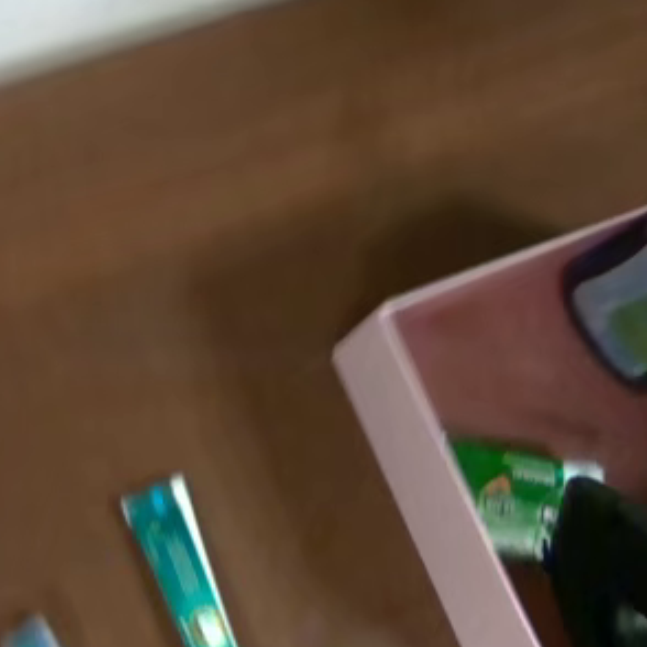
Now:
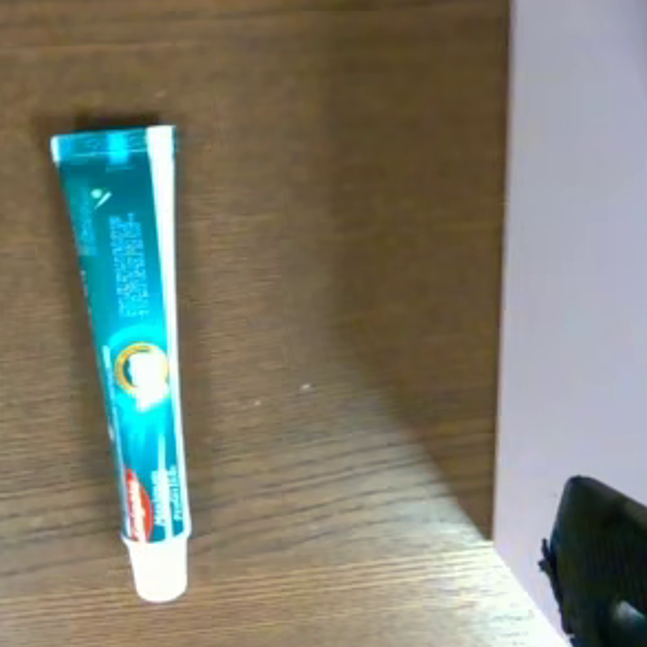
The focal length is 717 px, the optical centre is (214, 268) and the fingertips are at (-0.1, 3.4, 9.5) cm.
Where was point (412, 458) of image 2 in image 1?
[397, 646]
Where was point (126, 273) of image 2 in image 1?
[182, 572]
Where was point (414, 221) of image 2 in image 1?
[334, 491]
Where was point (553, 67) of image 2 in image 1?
[362, 391]
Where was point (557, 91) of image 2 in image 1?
[369, 402]
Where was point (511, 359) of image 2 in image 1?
[424, 556]
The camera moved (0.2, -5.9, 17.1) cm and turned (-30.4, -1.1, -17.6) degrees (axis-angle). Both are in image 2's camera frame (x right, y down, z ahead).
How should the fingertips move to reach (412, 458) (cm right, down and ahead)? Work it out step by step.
In image 1: (397, 646)
Lens distortion: small
With the camera's turn undone = (397, 646) rotated by (30.4, 1.1, 17.6) degrees = (334, 275)
Disparity in y = 275 − 458 = -183 px
Pixels from centre = 275 − 268 = 7 px
Depth = (focal length × move down − pixels from centre × move ahead) / disparity = (717 × (-5.9) − 7 × 17.1) / (-183) = (-4230.3 − 119.7) / (-183) = -4350 / (-183) = 23.8 cm
Right of the camera = (x − centre x) × depth / focal length = (412 − 214) × 23.8 / 717 = 6.6 cm
Down from the camera = (y − centre y) × depth / focal length = (458 − 268) × 23.8 / 717 = 6.3 cm
Offset = (right, down, depth) − fingertips = (6.6, 6.3, 23.8) − (-0.1, 3.4, 9.5) = (6.7, 2.9, 14.3) cm
Between the fingers? no
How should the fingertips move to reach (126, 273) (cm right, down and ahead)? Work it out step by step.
In image 1: (182, 572)
Lens distortion: small
With the camera's turn undone = (182, 572) rotated by (30.4, 1.1, 17.6) degrees = (170, 160)
Disparity in y = 160 − 273 = -113 px
Pixels from centre = 160 − 268 = -108 px
Depth = (focal length × move down − pixels from centre × move ahead) / disparity = (717 × (-5.9) − (-108) × 17.1) / (-113) = (-4230.3 − (-1846.8)) / (-113) = -2383.5 / (-113) = 21.1 cm
Right of the camera = (x − centre x) × depth / focal length = (126 − 214) × 21.1 / 717 = -2.6 cm
Down from the camera = (y − centre y) × depth / focal length = (273 − 268) × 21.1 / 717 = 0.1 cm
Offset = (right, down, depth) − fingertips = (-2.6, 0.1, 21.1) − (-0.1, 3.4, 9.5) = (-2.5, -3.3, 11.6) cm
Between the fingers? no
